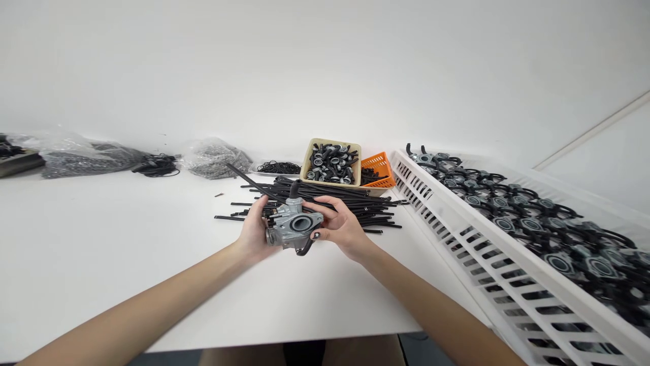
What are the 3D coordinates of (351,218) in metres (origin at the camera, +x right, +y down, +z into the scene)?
(0.035, 0.074, 0.244)

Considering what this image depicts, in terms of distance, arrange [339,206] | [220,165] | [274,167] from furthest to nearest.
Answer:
[274,167]
[220,165]
[339,206]

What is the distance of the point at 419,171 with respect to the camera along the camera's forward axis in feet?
1.273

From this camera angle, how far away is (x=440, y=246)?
33.5 cm

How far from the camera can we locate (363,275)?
271mm

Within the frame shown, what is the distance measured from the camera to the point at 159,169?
431 millimetres

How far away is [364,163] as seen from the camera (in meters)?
0.515

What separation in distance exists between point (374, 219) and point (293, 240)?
230 mm

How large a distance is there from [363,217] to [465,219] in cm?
18.7

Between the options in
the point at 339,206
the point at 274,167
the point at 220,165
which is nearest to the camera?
the point at 339,206

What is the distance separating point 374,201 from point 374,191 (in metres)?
0.051

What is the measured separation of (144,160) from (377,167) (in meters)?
0.691

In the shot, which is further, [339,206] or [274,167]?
[274,167]

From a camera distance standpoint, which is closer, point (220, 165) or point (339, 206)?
point (339, 206)

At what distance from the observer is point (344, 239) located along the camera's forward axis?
0.211 meters

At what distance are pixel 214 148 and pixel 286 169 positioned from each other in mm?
194

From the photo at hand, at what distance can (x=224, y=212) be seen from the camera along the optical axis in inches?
13.51

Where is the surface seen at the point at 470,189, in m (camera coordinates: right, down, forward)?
(0.379, 0.027, 0.428)

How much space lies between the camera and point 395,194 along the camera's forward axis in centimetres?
48.0

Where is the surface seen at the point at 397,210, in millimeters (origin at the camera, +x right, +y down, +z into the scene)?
(179, 97, 420)

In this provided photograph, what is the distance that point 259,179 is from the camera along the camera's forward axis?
46.3 cm

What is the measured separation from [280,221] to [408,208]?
1.187ft
